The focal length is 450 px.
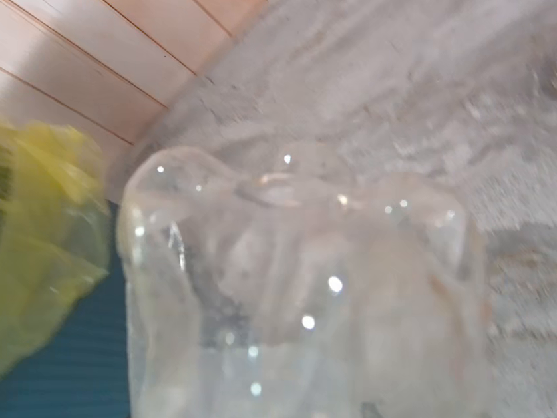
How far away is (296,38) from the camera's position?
50.1 centimetres

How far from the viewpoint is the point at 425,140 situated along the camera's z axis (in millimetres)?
381

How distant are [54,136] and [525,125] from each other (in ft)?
1.105

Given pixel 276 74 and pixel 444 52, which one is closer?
pixel 444 52

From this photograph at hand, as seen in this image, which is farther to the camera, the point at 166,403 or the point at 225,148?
the point at 225,148

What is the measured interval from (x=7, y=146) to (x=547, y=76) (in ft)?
1.223

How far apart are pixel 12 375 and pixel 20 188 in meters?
0.089

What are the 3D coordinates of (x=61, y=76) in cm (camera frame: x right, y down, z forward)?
(-27.9, -15.9, 54.7)

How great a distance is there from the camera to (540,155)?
32.9 cm

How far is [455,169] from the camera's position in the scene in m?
0.361

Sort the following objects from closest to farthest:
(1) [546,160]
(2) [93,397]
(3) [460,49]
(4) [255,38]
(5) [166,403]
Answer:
(5) [166,403] < (2) [93,397] < (1) [546,160] < (3) [460,49] < (4) [255,38]

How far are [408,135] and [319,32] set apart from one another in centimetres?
16.6

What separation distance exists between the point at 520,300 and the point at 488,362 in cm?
4.4

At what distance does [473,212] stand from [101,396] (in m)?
0.281

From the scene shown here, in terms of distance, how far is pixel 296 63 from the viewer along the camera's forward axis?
49.0cm

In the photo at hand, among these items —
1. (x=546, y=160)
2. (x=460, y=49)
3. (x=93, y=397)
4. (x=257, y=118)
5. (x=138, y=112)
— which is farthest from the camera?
(x=138, y=112)

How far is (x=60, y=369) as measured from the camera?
0.793 feet

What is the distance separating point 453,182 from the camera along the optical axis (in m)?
0.359

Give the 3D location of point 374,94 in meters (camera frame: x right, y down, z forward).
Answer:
(0.089, -0.102, 0.420)

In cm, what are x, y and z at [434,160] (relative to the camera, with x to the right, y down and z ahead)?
(12.6, -3.9, 37.2)

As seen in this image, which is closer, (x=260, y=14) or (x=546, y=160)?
(x=546, y=160)

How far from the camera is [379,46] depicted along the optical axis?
0.433m

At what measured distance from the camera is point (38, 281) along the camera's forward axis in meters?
0.226
